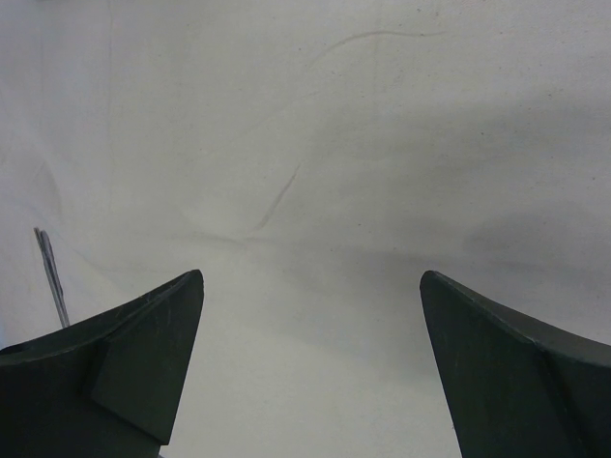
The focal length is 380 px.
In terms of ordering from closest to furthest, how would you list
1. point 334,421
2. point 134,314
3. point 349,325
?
1. point 134,314
2. point 349,325
3. point 334,421

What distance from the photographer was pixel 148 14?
224mm

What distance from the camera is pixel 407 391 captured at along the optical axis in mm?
204

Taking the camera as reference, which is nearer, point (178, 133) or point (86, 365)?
point (86, 365)

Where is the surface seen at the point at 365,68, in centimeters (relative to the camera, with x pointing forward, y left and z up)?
(17.0, -2.7, 7.2)

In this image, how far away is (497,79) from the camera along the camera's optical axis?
14.6 centimetres

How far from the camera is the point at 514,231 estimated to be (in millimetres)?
157

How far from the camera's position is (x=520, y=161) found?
150 mm

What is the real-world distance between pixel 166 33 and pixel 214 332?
7.61 inches

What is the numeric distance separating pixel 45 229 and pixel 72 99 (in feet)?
0.440

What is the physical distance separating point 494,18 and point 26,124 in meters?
0.350

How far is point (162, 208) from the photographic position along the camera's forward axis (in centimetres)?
26.1

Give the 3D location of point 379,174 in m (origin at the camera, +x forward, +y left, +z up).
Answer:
(0.180, -0.035, 0.026)

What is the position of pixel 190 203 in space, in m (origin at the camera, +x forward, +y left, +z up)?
(0.247, 0.074, 0.016)

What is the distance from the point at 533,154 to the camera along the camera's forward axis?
147mm

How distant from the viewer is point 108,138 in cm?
27.0

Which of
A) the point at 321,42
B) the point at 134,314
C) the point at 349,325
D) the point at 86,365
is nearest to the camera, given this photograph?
the point at 86,365

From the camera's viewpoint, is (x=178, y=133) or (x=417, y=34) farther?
(x=178, y=133)

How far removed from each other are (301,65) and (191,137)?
0.279 feet

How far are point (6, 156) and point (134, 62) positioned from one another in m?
0.203

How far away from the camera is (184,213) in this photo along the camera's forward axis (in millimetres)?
252

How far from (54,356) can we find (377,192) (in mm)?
145

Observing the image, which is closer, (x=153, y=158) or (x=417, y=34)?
(x=417, y=34)
